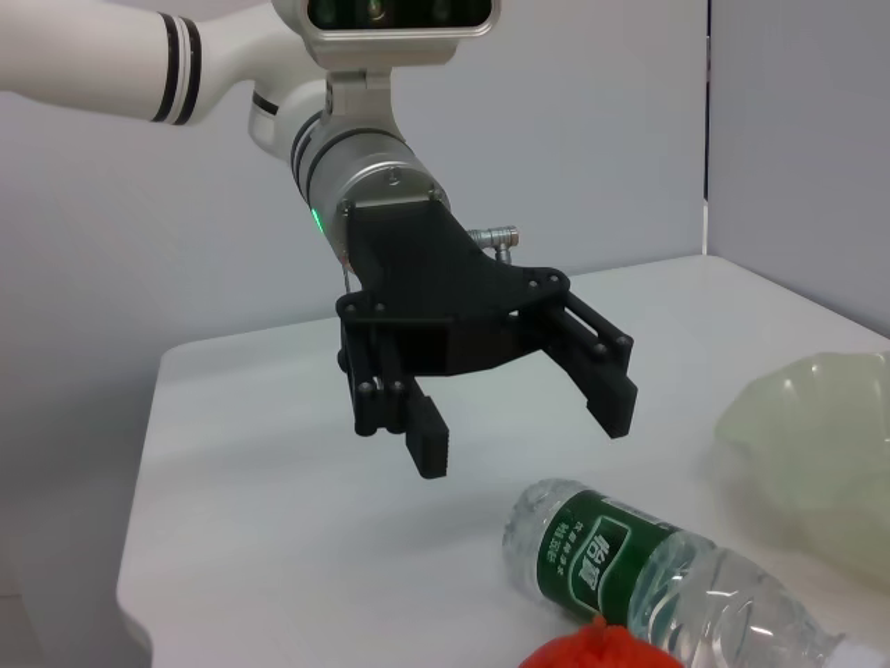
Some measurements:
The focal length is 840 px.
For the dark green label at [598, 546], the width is 4.9 centimeters.
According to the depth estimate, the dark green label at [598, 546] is 39.3 centimeters from the camera.
